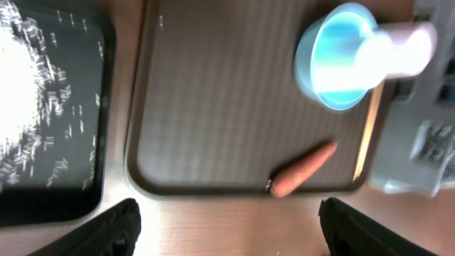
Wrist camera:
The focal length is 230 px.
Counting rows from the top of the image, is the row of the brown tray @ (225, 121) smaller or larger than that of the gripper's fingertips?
Smaller

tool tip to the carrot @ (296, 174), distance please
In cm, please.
Roughly 24.6 centimetres

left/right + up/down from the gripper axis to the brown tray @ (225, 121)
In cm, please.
0.5 centimetres left; 4.6 centimetres down

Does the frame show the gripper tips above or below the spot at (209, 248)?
Above

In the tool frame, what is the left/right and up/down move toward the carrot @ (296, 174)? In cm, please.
9.3 centimetres right; 12.7 centimetres down

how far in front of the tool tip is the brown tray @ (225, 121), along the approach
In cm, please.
Roughly 18.9 centimetres

